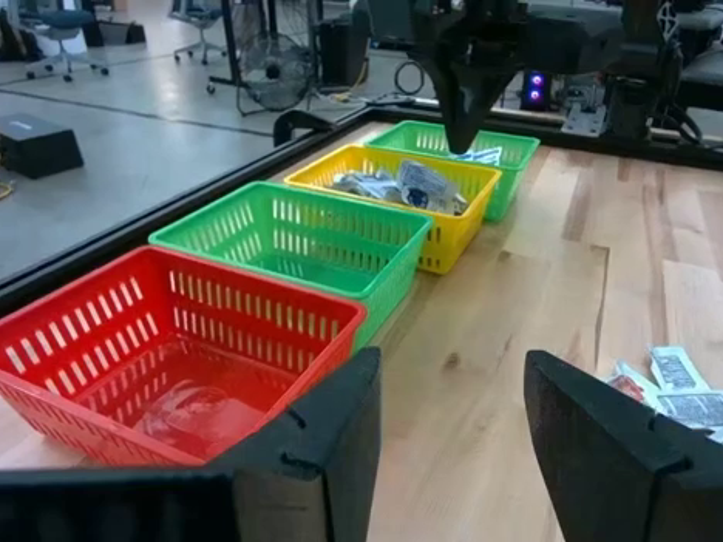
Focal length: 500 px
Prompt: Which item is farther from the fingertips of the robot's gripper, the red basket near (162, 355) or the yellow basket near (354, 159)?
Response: the yellow basket

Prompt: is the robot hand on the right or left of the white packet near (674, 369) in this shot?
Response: left

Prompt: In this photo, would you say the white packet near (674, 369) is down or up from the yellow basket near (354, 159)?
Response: down

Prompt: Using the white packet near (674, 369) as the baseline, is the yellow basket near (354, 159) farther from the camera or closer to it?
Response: farther

